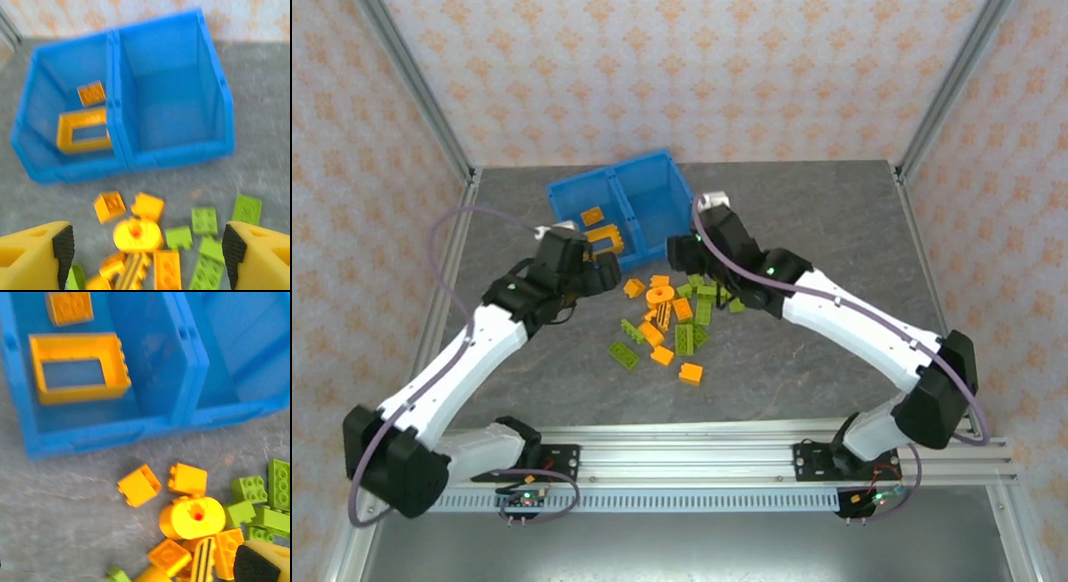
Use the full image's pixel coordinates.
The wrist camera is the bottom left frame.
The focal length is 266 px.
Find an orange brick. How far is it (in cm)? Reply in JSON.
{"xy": [69, 307], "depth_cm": 30.9}
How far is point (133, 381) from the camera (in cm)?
32.5
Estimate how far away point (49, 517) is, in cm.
26.8
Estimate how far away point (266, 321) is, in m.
0.32
